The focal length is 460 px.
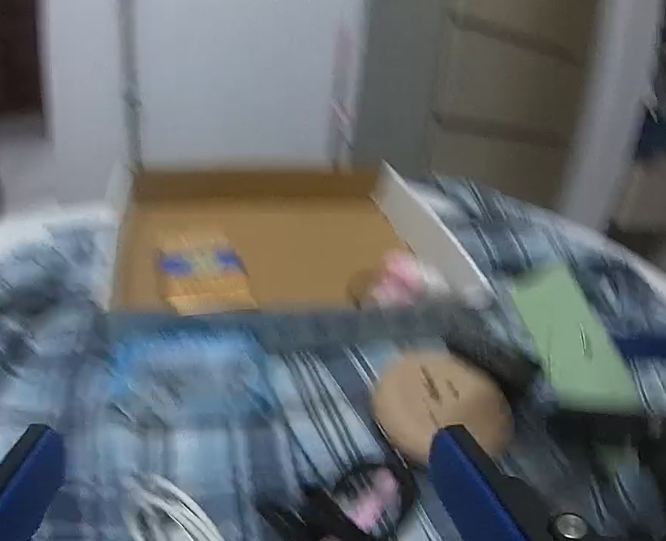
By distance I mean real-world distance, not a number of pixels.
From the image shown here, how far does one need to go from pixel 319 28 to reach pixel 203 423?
1372mm

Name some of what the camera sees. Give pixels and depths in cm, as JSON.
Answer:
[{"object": "pouch", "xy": [578, 346], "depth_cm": 19.2}, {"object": "tan disc", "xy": [441, 399], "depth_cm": 24.5}]

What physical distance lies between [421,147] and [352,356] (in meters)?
0.967

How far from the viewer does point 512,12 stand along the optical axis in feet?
3.124

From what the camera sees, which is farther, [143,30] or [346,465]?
[143,30]

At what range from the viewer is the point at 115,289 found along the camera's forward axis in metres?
0.254

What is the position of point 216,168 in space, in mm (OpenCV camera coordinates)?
(-99, -90, 386)

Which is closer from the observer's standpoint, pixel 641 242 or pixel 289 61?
pixel 289 61

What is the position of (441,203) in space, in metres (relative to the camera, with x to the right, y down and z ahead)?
(0.134, -0.082, 0.548)

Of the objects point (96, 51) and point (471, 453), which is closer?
point (471, 453)

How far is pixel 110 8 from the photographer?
1038 mm

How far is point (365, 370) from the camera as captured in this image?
0.910ft

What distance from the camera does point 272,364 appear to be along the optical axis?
265 mm

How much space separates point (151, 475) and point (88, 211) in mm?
299

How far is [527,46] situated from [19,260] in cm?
120.2

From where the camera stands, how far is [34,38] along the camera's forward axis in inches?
111.88

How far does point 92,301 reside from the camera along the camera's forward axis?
11.16 inches

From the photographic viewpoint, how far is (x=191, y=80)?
1252 millimetres
